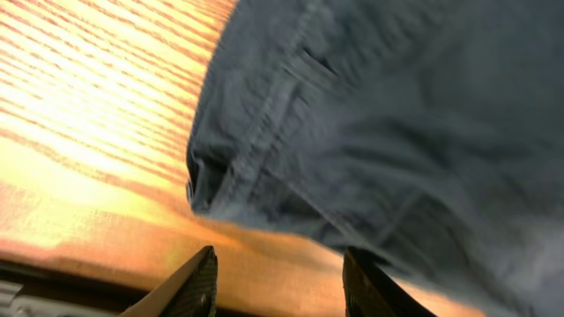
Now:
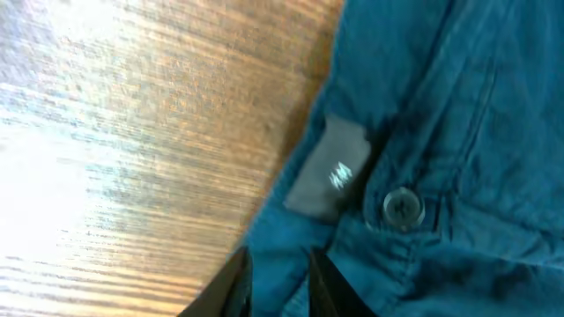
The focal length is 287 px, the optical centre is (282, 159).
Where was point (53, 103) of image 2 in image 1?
out of view
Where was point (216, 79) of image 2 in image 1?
out of view
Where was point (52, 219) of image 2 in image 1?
out of view
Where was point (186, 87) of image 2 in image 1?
out of view
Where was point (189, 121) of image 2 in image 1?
out of view
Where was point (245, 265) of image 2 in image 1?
on the gripper
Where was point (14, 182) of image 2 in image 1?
out of view
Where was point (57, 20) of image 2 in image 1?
out of view
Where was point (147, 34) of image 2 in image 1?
out of view
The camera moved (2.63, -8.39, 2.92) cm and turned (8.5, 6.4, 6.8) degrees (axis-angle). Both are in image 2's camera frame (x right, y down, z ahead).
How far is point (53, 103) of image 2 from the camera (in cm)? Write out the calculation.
Same point in image 1: out of view, so can't triangulate
Depth ≈ 9.1 cm
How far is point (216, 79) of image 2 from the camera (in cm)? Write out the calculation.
Same point in image 1: out of view, so can't triangulate
Depth ≈ 9.8 cm
